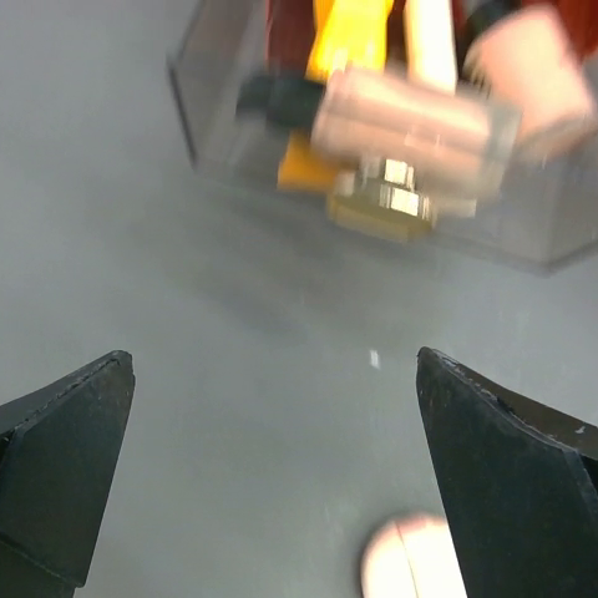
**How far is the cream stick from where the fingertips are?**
15.5 centimeters

